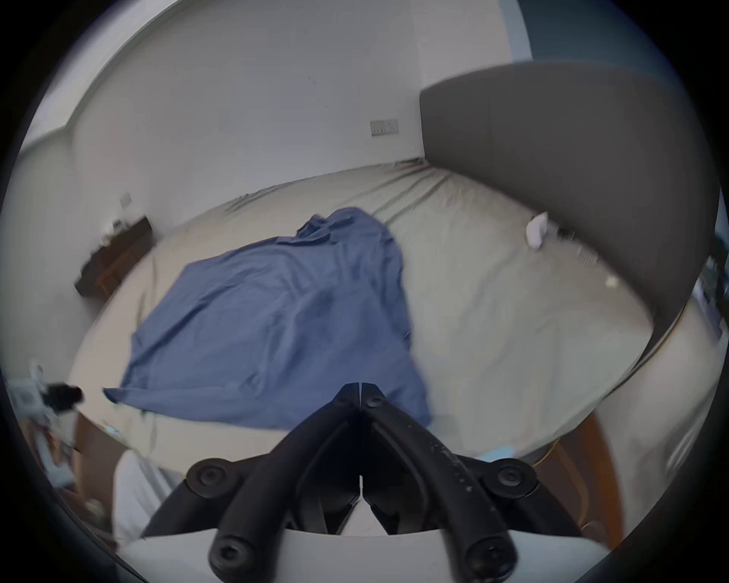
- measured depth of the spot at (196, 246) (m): 0.767
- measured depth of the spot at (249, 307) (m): 0.360
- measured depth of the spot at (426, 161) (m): 1.036
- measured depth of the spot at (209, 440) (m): 0.188
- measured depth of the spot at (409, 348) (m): 0.249
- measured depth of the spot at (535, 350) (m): 0.203
